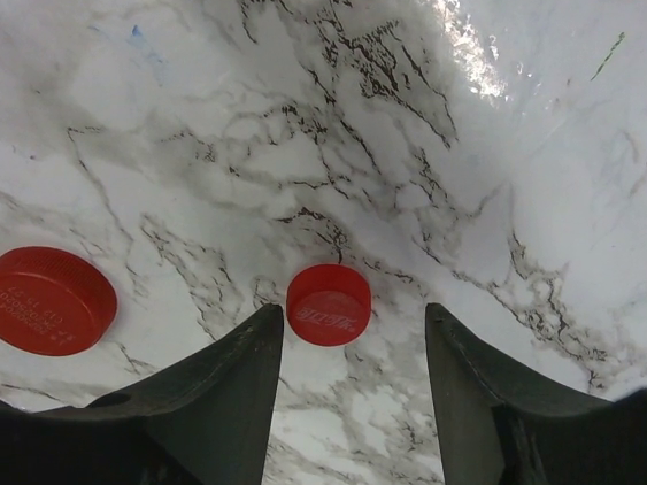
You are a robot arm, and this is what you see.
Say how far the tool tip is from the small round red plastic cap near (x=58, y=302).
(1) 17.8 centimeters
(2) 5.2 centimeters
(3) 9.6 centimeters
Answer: 3
